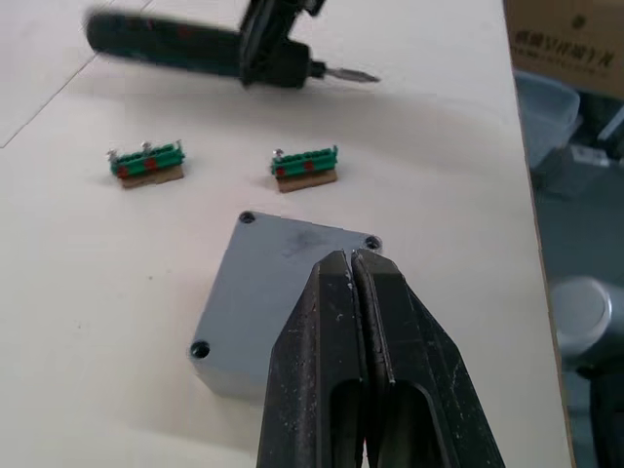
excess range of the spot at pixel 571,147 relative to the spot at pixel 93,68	85.4 cm.
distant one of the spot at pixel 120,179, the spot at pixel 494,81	The spot at pixel 494,81.
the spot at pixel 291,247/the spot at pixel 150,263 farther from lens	The spot at pixel 150,263.
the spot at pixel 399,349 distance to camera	6.0 cm.
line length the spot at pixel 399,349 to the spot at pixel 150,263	19.9 cm.
